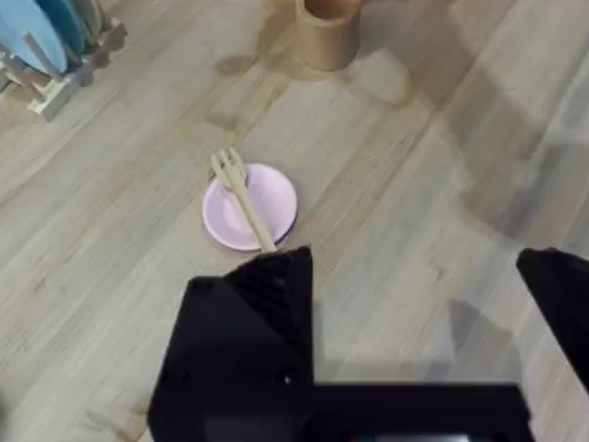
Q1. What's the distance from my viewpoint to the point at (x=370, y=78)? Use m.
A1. 0.439

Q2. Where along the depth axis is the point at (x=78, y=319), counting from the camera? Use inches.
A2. 14.3

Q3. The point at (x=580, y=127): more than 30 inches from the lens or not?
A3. no

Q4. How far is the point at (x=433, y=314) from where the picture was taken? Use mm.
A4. 346

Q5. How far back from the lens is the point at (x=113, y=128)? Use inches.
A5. 17.1

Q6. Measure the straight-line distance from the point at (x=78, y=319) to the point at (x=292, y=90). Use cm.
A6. 27.5

